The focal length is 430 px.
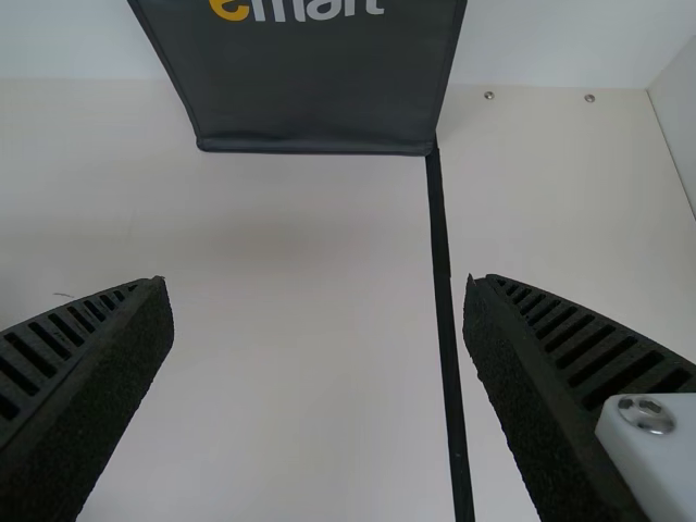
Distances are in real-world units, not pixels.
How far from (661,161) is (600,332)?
1.952 ft

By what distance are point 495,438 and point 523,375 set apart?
369 mm

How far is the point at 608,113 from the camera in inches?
22.63

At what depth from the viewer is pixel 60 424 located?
68mm

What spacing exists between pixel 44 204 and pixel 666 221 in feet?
2.442

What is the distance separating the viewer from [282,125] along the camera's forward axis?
0.509 meters

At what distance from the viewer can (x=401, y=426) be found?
15.99 inches

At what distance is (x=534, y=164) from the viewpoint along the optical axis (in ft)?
1.764

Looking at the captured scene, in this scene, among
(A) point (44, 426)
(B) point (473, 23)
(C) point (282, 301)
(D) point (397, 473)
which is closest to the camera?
(A) point (44, 426)

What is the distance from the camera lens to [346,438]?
0.401 meters

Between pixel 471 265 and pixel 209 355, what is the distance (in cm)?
29.6

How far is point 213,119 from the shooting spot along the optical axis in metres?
0.502

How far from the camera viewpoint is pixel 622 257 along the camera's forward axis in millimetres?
484

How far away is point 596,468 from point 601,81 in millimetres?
671

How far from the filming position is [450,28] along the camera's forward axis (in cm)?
39.4

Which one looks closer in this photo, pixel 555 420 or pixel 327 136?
pixel 555 420

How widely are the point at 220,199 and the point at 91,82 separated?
28.1 cm

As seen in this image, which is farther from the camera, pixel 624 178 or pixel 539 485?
pixel 624 178

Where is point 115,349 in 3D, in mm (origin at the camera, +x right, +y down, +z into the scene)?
(-47, 18, 86)

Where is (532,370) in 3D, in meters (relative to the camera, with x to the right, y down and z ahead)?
(0.034, 0.020, 0.079)

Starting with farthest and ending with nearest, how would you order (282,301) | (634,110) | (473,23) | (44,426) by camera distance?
(634,110) → (473,23) → (282,301) → (44,426)

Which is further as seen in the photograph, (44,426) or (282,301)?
(282,301)

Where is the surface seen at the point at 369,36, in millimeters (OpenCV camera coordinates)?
(19, -209, 396)
